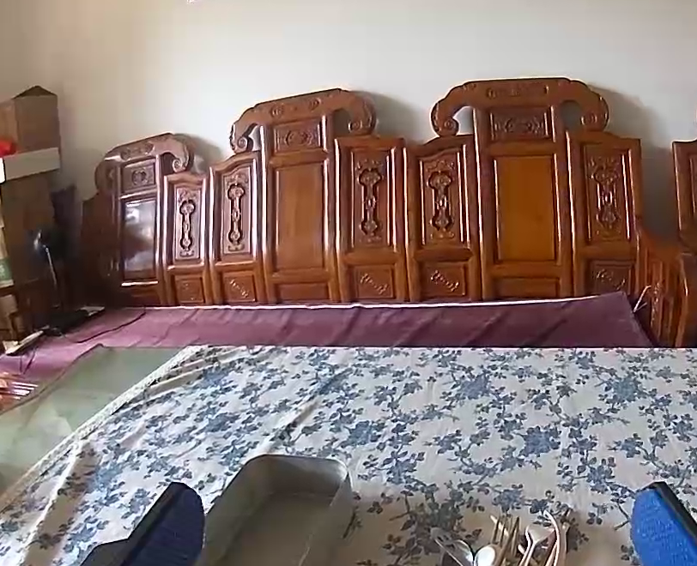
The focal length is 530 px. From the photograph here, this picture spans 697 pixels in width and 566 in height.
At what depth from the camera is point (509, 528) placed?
1.508 ft

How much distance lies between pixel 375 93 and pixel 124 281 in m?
1.206

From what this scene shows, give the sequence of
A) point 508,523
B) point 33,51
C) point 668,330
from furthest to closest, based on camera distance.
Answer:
point 33,51 > point 668,330 > point 508,523

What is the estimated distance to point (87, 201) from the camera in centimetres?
206.1

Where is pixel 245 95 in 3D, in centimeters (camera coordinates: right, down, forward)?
(-37.5, -66.4, 176.9)

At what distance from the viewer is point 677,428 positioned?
0.561 meters

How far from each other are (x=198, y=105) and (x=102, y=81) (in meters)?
0.554

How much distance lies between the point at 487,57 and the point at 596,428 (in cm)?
123.6

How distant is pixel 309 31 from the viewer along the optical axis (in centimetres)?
163.4

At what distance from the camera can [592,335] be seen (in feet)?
3.686

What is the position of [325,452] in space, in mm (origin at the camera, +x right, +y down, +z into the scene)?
(-32, 214, 648)

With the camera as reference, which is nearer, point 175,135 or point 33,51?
point 175,135

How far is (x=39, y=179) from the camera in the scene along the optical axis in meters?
1.960

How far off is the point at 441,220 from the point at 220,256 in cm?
78.2

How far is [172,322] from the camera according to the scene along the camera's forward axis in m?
1.691

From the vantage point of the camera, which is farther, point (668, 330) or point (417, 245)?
point (417, 245)

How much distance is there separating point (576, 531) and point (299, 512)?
11.48 inches

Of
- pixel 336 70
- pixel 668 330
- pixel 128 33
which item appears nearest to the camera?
pixel 668 330

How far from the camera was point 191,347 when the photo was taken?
42.65 inches

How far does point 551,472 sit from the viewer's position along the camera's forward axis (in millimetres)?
532

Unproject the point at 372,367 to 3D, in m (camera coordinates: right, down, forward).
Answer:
(0.040, 0.142, 0.880)

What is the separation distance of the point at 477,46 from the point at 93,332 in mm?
1560

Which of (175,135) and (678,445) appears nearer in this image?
(678,445)
